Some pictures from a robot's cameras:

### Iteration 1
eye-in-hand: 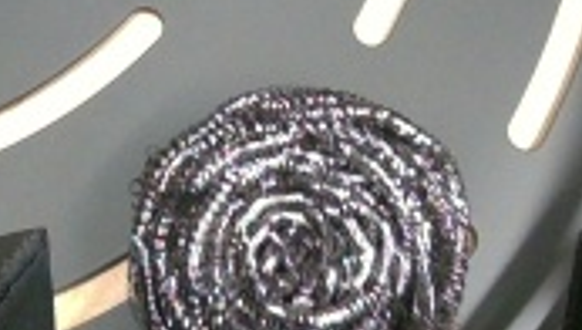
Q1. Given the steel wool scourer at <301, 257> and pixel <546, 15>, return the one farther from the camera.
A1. Pixel <546, 15>.

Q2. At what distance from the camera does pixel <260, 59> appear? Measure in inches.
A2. 6.4 inches.

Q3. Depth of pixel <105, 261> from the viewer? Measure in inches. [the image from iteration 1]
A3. 5.9 inches.

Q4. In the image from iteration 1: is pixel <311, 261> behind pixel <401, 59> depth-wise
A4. No.


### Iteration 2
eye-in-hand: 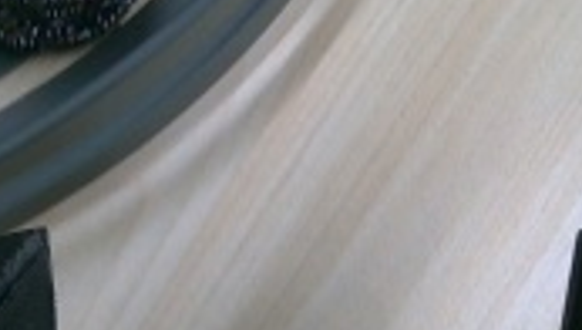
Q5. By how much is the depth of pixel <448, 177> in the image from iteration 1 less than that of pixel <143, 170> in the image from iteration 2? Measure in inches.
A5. 2.0 inches.

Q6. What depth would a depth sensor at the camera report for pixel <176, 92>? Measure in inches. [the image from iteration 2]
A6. 6.7 inches.

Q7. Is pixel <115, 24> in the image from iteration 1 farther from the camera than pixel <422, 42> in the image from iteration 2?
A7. No.

